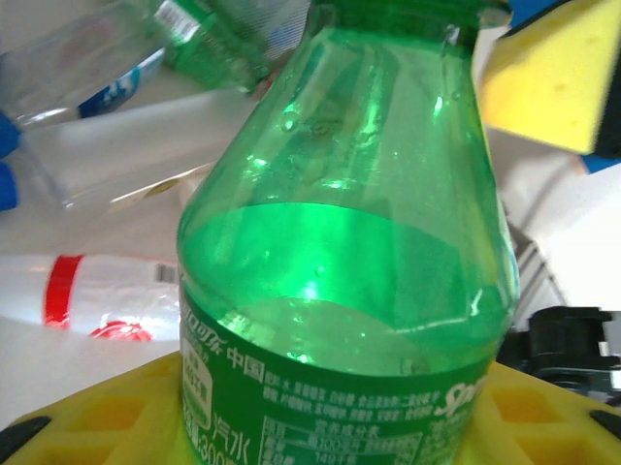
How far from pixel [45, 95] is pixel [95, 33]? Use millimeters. About 68 millimeters, straight-line.
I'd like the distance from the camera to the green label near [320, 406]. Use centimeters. Roughly 4.7 centimeters from the viewpoint.
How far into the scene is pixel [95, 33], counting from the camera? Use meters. Close to 0.276 meters.
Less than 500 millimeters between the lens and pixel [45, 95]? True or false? true
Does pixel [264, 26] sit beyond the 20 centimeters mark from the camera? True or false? true
